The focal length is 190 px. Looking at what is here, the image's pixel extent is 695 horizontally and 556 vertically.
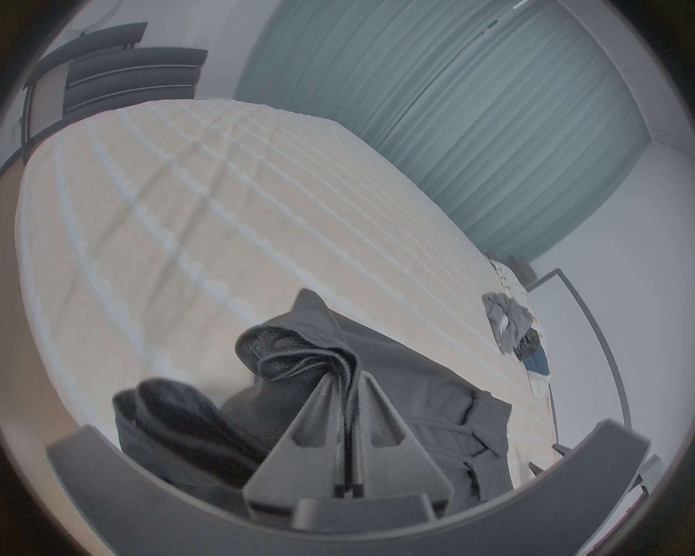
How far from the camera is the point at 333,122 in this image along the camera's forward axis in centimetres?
97.3

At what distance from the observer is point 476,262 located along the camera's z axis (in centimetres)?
84.7

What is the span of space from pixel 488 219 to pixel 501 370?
1367 mm

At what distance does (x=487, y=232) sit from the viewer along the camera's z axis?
52.45 inches

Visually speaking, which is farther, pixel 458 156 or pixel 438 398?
pixel 458 156

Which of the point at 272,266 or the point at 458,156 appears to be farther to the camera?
the point at 458,156

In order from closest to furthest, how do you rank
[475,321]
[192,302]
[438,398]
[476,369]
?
[192,302] → [438,398] → [476,369] → [475,321]

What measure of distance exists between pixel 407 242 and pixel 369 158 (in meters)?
0.591

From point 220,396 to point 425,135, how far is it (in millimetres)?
1637

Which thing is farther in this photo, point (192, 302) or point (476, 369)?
point (476, 369)

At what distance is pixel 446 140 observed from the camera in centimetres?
107.0

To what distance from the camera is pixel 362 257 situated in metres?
0.295

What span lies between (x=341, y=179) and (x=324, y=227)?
0.219 meters

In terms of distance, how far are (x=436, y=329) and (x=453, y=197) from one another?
1399 millimetres

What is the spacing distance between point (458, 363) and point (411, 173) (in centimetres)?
142.2

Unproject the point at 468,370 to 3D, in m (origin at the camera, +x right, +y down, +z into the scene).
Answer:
(0.230, 0.175, 0.295)

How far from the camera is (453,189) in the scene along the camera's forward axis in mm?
1251

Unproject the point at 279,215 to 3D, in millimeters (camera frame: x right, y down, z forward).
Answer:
(-92, -85, 243)

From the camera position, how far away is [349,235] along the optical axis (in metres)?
0.310

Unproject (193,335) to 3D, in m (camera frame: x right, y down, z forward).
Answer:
(-0.119, 0.044, 0.117)

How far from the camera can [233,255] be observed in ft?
0.573

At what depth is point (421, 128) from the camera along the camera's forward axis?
1075 millimetres

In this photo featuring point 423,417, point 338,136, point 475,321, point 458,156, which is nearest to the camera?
point 423,417
